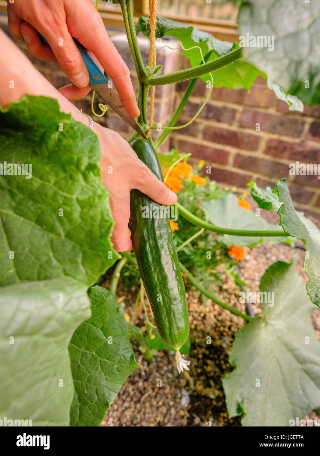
(1) Could you tell me how long the red brick located at (x=272, y=123) is in the real world?
Solution: It measures roughly 6.6 in.
(2) Which one is more in the foreground, the red brick located at (x=272, y=123) or the large green leaf located at (x=99, y=359)?
Solution: The large green leaf is nearer.
(3) How far is the pruning shears located at (x=104, y=88) to the red brick located at (x=272, y=123)?
Solution: The distance is about 25.5 in.
